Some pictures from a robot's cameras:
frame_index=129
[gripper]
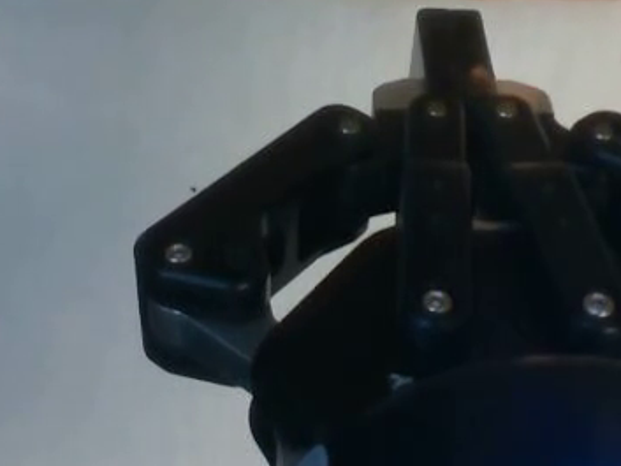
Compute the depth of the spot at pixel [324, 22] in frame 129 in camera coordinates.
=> It's 16.4 inches away.
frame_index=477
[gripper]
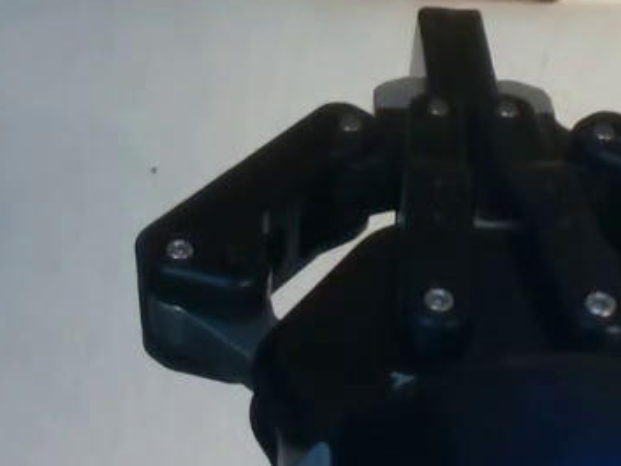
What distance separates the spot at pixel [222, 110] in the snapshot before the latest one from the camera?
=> It's 17.1 inches away.
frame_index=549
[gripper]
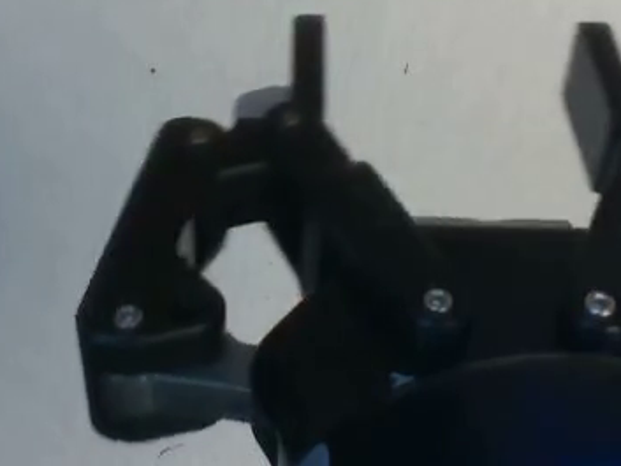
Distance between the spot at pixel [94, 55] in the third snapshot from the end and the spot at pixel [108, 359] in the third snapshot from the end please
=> Around 5.6 inches, point to point.
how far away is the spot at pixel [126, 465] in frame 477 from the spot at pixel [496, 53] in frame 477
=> It comes to 11.0 inches.
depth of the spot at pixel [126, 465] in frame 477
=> 21.9 inches from the camera.
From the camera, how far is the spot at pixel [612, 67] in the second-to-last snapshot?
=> Maybe 18.5 inches.
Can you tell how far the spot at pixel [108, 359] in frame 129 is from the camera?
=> About 19.2 inches from the camera.
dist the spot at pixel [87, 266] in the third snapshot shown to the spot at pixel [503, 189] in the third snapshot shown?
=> Approximately 8.5 inches.
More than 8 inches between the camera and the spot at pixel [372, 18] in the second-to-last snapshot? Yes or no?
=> yes
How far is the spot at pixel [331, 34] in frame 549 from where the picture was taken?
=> About 19.6 inches from the camera.
